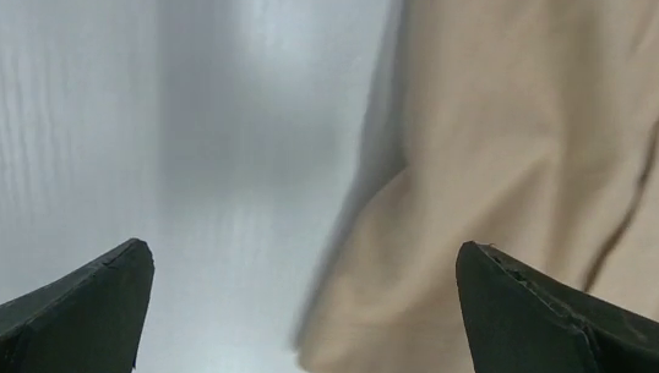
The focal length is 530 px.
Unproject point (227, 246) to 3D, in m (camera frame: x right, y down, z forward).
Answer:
(-0.038, 0.022, 0.195)

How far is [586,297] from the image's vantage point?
10.2cm

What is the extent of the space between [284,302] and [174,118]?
8.3 centimetres

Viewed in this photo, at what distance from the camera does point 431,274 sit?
219 millimetres

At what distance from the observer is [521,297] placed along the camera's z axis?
10.5 cm

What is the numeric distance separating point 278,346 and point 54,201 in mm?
101

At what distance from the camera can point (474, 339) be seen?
5.30 inches

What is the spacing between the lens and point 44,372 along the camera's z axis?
86 millimetres

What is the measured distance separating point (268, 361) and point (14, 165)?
12.0cm

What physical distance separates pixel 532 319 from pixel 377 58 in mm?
115

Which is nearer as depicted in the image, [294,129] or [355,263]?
[294,129]

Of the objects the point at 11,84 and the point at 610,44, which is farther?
the point at 610,44

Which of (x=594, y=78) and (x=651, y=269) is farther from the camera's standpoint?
(x=651, y=269)

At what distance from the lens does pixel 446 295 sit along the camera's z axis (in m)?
0.23

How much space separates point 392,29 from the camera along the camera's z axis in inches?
7.31

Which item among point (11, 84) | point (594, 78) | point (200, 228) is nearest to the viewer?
point (11, 84)

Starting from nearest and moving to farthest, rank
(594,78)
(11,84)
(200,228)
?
(11,84), (200,228), (594,78)

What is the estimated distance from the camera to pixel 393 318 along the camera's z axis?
0.728 feet

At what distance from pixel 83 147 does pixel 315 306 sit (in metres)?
0.10

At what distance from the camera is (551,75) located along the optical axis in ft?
0.68

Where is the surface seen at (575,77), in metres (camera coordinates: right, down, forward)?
(0.097, -0.043, 0.209)

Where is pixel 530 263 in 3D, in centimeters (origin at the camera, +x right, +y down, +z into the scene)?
(8.8, 3.4, 23.1)

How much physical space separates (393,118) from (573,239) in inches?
4.10
